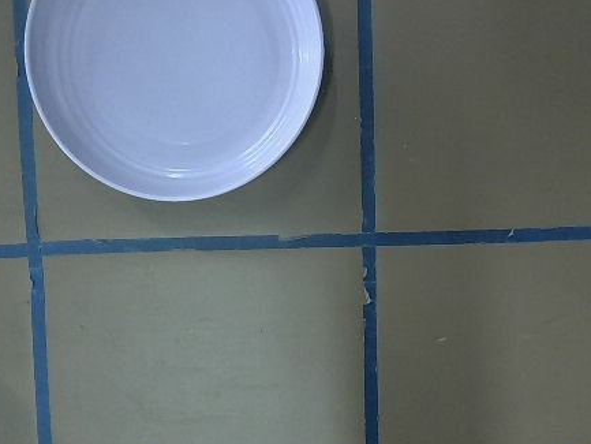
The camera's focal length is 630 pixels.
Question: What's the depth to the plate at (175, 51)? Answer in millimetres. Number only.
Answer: 454

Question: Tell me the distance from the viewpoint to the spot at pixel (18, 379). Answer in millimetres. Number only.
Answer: 472

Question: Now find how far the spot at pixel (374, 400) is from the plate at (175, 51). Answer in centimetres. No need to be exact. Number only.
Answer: 29

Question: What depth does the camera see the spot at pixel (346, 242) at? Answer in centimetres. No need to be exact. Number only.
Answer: 46

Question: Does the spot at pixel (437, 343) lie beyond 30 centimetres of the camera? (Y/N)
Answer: Y

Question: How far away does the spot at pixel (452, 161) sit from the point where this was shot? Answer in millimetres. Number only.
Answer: 452

